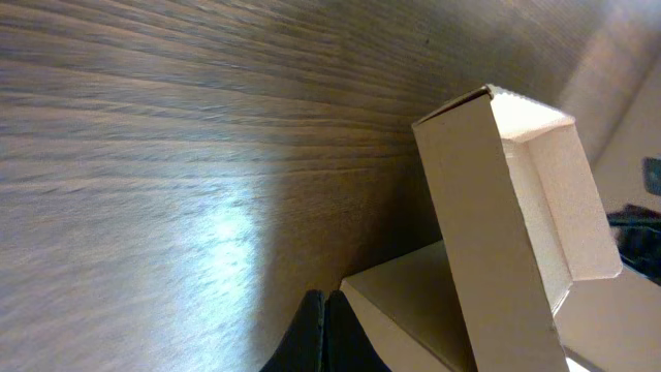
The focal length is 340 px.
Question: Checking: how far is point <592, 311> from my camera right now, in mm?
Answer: approx. 819 mm

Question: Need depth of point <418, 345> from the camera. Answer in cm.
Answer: approx. 16.7 cm

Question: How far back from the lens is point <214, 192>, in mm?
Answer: approx. 131 mm

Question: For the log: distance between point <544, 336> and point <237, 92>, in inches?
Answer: approx. 6.1 in

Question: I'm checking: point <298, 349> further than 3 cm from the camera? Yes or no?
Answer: yes

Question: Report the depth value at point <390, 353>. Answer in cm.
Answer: approx. 18.0 cm

